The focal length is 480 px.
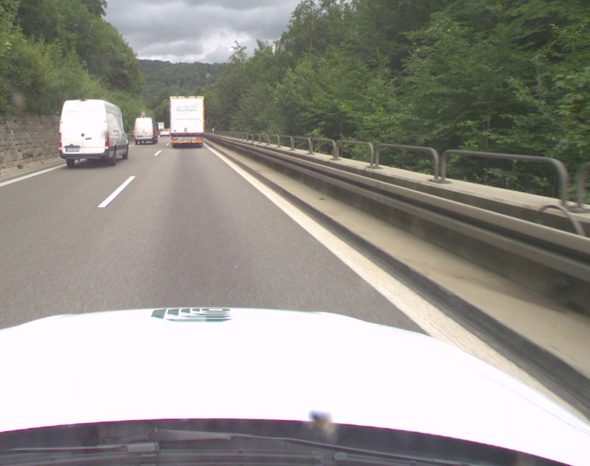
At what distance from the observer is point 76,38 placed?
61812 mm

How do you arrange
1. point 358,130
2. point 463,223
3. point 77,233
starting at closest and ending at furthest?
1. point 463,223
2. point 77,233
3. point 358,130

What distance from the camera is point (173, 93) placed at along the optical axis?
3319 centimetres

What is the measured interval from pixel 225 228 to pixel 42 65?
52.3 feet

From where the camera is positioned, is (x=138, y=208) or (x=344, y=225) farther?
(x=138, y=208)

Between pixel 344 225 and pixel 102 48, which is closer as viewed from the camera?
pixel 344 225

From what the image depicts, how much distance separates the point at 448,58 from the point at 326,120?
13.5 m

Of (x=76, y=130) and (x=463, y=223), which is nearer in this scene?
(x=463, y=223)

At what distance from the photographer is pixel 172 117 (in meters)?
33.4

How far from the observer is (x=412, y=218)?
678 centimetres

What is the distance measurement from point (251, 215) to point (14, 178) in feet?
32.2

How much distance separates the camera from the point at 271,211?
897cm

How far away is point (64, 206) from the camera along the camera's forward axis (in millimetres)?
8932

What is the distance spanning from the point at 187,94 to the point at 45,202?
25.8 m

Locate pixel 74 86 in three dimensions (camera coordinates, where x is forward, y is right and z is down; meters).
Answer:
(26.08, -13.14, -8.37)

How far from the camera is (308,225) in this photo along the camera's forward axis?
7848mm

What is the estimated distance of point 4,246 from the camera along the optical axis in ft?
19.0

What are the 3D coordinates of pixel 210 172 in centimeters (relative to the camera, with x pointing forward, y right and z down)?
(1610, -288, -192)

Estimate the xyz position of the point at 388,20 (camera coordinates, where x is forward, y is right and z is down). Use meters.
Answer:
(30.22, 5.78, -13.03)

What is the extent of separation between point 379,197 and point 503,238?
8.85ft

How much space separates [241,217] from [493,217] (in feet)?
14.2

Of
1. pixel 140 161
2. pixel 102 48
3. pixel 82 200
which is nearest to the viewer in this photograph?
pixel 82 200

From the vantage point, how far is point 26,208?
8559mm
